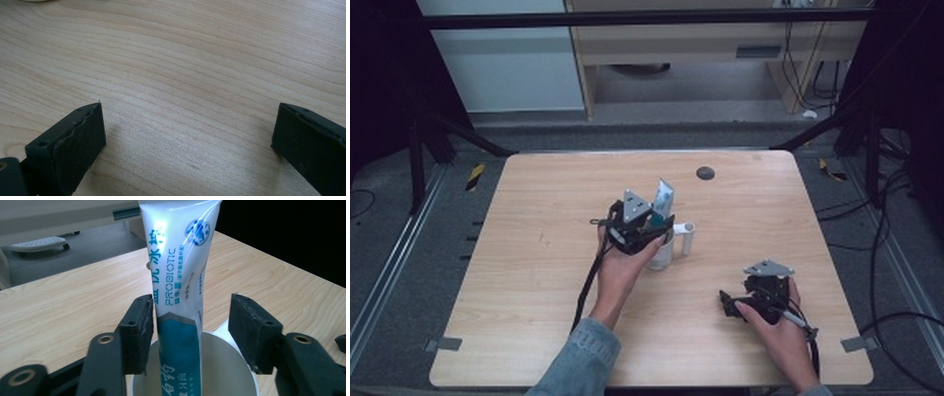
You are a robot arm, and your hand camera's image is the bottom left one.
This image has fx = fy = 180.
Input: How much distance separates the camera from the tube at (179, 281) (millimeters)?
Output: 79
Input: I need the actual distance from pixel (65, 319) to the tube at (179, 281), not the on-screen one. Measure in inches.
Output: 9.7
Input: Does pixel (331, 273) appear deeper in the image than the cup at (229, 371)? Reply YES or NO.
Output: YES
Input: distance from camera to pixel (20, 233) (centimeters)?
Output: 98.0
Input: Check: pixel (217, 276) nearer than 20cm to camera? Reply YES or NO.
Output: NO
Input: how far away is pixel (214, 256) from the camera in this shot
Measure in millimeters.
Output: 411
